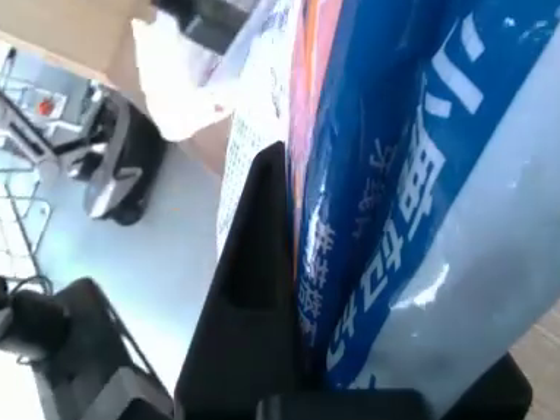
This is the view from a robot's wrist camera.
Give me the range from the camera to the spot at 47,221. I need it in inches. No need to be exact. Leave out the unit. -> 113
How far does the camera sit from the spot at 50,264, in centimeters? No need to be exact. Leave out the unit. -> 264
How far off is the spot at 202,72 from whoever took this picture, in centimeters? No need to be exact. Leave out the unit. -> 62
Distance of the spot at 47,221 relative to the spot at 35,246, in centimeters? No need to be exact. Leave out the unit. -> 17
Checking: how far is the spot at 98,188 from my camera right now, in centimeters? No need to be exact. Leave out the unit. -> 200
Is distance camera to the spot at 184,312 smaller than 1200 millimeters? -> no
